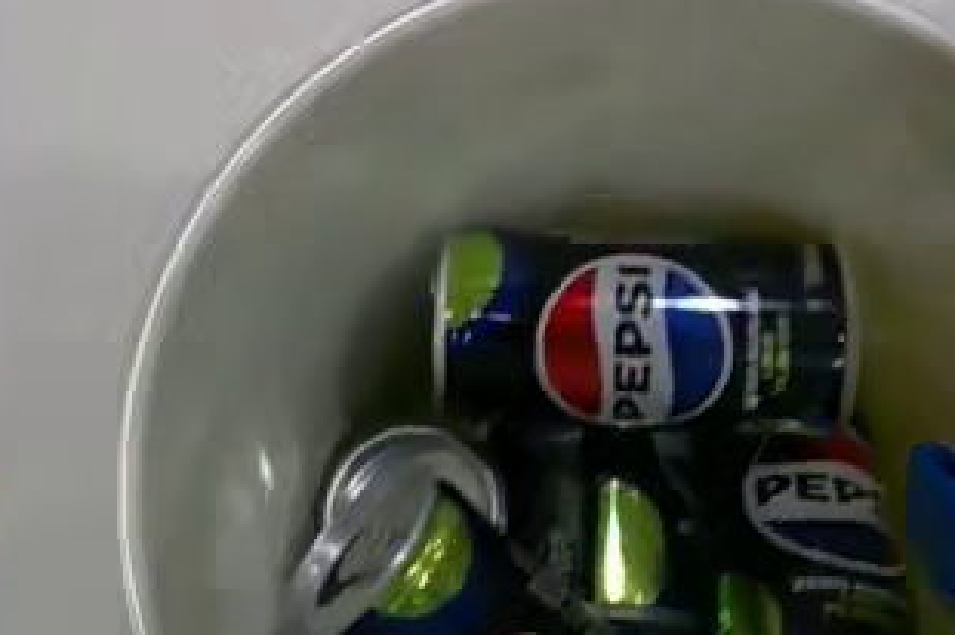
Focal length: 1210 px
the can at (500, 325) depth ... 0.31 meters
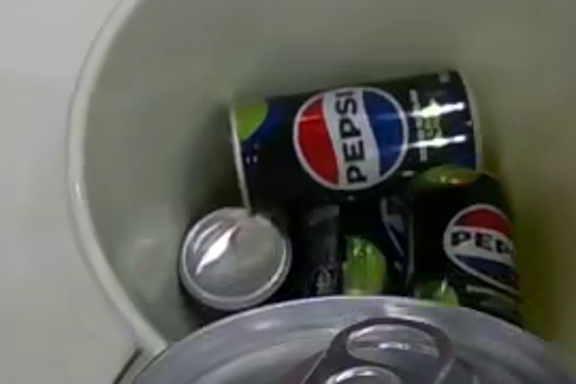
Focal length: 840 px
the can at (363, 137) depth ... 0.36 meters
